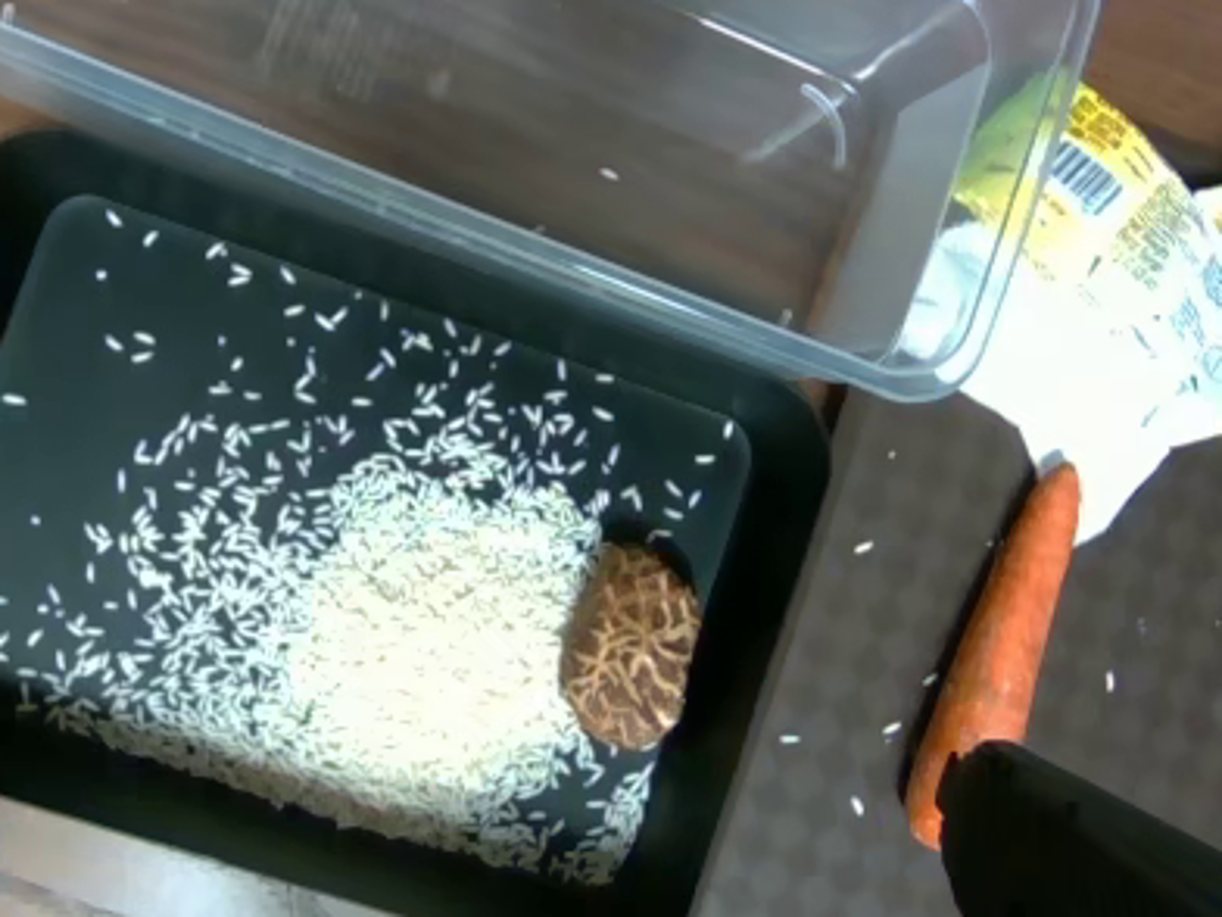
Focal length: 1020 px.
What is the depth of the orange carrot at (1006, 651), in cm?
34.8
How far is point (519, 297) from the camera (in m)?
0.32
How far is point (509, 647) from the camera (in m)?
0.34
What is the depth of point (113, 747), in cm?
32.3
